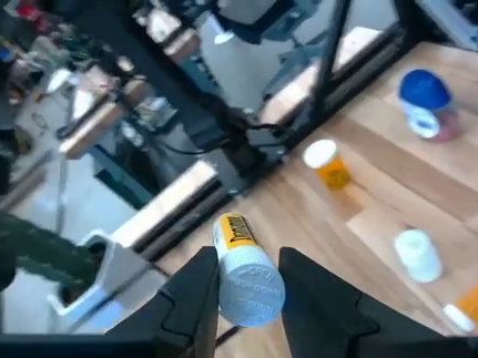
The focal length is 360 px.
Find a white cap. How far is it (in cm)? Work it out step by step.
Location: (322, 151)
Endpoints: (308, 165), (333, 140)
Size in pixels = sqrt((333 - 308)^2 + (165 - 140)^2) = 35 px
True size: about 5.0 cm
Distance = focal length * true size / size in pixels = 360 * 5.0 / 35 = 51.4 cm
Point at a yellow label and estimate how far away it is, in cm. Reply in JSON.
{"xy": [237, 234], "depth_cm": 12.0}
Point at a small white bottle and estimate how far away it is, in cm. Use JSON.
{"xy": [415, 248], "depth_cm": 35.7}
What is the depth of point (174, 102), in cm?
57.8
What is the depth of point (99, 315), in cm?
51.9
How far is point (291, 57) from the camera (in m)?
2.468
